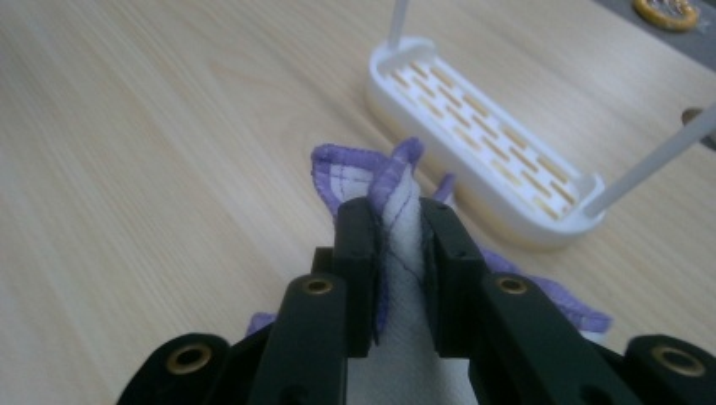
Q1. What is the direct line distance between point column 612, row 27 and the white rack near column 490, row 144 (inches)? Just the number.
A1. 9.3

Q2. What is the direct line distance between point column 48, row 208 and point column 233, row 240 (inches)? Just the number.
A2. 3.7

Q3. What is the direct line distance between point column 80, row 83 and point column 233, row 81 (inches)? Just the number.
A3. 3.6

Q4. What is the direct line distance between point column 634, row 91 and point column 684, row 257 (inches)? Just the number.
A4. 5.9

